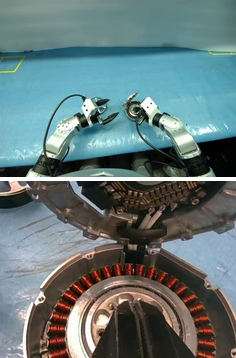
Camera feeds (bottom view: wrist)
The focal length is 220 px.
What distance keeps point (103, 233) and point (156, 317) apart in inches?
1.83

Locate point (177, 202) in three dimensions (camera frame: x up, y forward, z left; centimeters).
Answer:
(2.7, 9.1, -2.4)

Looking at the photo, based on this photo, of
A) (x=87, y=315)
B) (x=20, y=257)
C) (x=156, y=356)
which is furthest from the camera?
(x=20, y=257)

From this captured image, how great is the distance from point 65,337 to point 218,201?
0.275ft

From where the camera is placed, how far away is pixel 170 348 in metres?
0.064

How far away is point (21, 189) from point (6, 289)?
8.2 centimetres

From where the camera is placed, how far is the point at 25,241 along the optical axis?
0.160m

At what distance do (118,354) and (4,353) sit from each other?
0.084 meters

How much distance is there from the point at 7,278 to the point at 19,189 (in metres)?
0.073

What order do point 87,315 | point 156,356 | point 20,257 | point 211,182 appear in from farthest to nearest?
point 20,257 → point 87,315 → point 211,182 → point 156,356

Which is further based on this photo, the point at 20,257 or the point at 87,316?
the point at 20,257

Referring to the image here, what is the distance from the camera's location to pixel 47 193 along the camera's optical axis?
0.263ft

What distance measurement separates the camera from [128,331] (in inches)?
2.81

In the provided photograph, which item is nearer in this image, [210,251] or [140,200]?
[140,200]

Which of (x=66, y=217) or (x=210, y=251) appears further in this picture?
(x=210, y=251)

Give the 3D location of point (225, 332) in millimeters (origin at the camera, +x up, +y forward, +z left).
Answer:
(-29, 102, -50)

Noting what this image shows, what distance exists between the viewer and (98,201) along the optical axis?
91 millimetres

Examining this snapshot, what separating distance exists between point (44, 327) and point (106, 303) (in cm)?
3.1

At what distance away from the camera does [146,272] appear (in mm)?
115

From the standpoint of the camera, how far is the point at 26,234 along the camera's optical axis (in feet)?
0.535

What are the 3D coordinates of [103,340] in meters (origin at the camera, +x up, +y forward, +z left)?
(-0.024, 0.072, 0.005)

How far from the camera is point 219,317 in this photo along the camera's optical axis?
0.344ft

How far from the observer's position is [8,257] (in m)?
0.149
